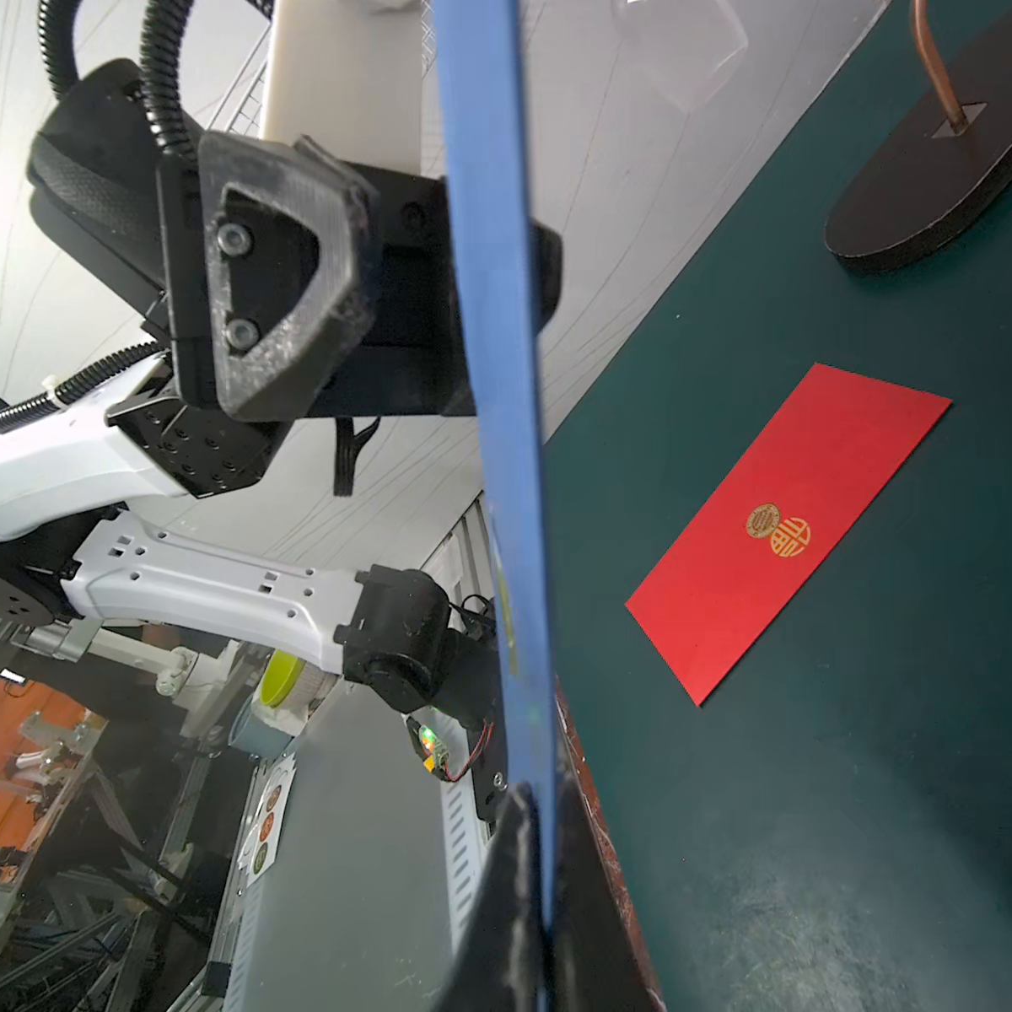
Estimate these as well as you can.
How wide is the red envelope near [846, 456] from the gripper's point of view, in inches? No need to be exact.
approx. 3 inches
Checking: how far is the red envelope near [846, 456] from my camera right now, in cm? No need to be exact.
approx. 29 centimetres
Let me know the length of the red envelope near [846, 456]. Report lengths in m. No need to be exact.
approx. 0.18 metres
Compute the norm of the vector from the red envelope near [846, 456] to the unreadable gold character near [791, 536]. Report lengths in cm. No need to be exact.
approx. 5 centimetres
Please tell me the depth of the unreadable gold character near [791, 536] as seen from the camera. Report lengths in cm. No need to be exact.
approx. 29 centimetres
